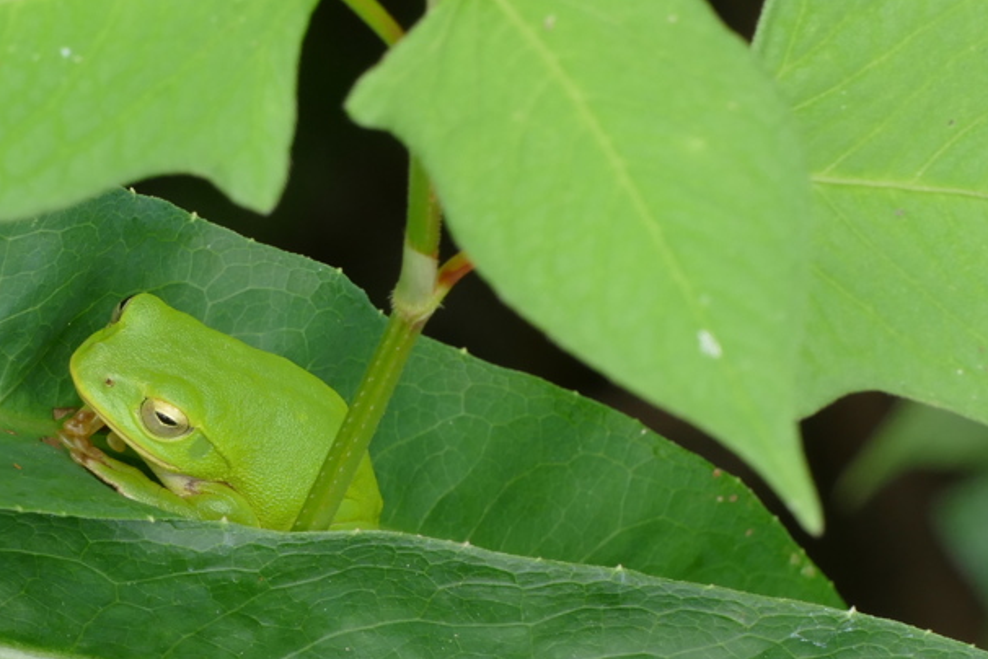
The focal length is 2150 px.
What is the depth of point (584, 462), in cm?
20.5
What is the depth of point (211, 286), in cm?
19.6
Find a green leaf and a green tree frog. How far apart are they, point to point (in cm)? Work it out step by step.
Green leaf: pixel (33, 289), depth ~ 19.1 cm
Green tree frog: pixel (206, 421), depth ~ 25.2 cm
Offset in the image plane ~ 1.8 cm
Depth offset = 25.2 - 19.1 = 6.1 cm
Total distance = sqrt(offset in the image plane**2 + depth offset**2) = sqrt(1.8**2 + 6.1**2) = 6.4 cm
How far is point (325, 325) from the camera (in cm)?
20.1
